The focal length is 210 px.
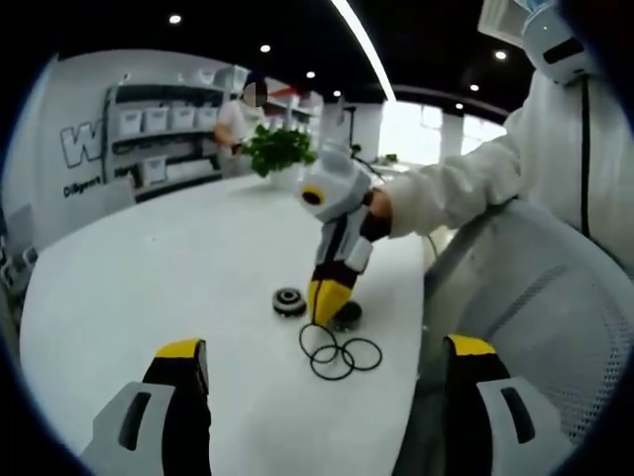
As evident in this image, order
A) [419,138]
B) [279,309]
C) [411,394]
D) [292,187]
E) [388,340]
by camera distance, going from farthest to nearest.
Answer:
[419,138]
[292,187]
[279,309]
[388,340]
[411,394]

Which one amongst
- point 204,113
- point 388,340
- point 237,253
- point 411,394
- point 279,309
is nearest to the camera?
point 411,394

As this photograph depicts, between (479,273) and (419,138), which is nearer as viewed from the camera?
(479,273)

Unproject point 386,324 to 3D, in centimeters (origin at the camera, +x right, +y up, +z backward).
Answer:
(8.1, -10.1, -24.0)

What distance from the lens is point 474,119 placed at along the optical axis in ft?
11.59

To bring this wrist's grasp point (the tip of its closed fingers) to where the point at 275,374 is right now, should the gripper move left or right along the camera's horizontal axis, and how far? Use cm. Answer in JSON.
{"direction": "left", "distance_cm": 4.8}

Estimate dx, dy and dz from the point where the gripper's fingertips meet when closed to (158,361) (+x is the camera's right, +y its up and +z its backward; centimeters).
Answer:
(-7.7, 0.5, 5.3)

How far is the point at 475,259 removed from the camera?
0.25 meters

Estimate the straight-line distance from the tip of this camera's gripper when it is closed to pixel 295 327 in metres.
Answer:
0.13

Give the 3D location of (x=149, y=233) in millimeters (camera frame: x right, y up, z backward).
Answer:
(-476, 28, -438)

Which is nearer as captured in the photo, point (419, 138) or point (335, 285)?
point (335, 285)

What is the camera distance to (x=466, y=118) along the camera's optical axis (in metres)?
3.63

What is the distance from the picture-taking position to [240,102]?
4.306ft

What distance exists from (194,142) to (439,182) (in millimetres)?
3023

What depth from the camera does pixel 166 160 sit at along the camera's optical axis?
1.96 meters

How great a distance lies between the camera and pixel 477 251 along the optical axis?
25.3cm

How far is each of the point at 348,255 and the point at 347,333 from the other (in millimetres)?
94

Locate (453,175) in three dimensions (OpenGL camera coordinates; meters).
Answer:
(0.181, 0.094, -0.239)

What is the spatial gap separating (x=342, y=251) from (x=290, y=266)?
0.16 meters

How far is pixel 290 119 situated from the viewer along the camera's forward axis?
3314mm

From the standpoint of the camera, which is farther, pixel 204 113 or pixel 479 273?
pixel 204 113

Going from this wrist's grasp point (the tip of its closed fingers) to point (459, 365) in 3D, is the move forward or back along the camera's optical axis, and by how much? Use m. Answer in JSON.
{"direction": "back", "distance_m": 0.050}

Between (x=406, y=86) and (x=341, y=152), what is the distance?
4.93m

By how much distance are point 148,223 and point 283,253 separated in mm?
497

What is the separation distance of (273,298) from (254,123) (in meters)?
1.66

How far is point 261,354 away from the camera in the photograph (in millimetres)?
190

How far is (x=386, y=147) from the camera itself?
4.61 m
